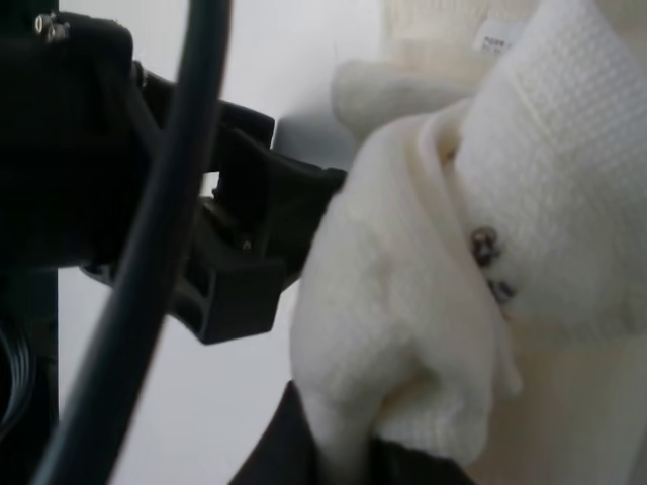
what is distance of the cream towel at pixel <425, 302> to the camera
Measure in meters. 0.090 meters
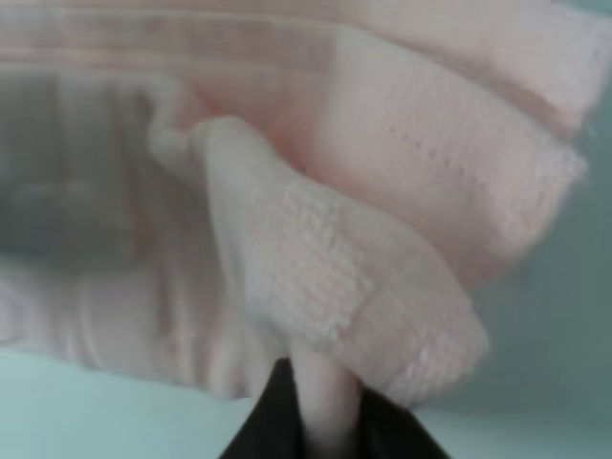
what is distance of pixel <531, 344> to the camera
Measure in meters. 0.182 meters
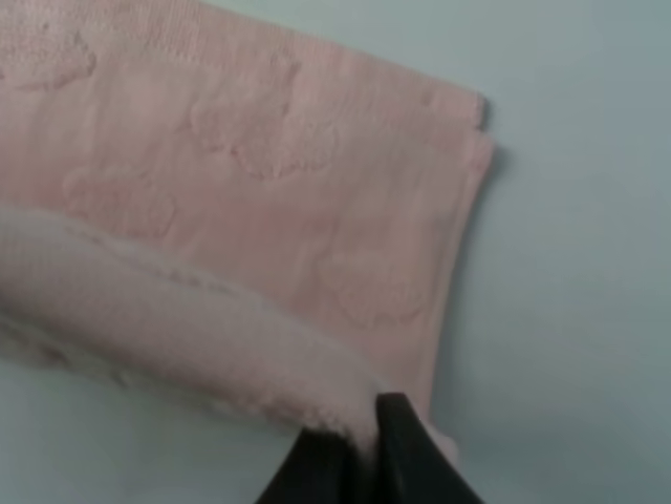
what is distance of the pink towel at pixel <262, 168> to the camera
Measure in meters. 0.240 meters
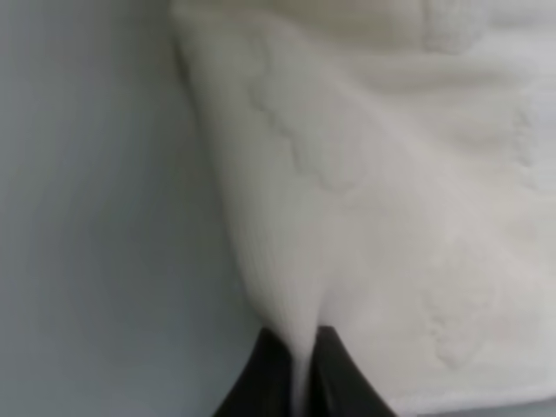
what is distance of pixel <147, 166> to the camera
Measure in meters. 0.160 meters
